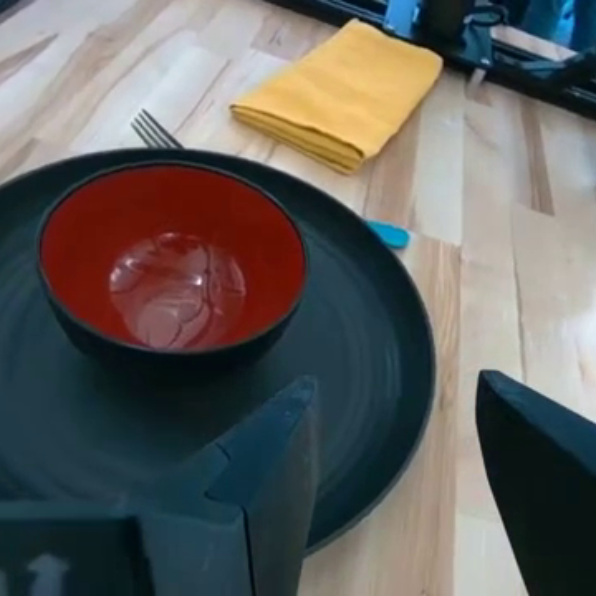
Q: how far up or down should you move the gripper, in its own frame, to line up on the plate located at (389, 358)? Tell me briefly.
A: Move the gripper 7.5 cm down.
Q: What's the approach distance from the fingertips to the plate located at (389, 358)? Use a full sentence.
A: The approach depth from the fingertips to the plate located at (389, 358) is about 17.5 cm.
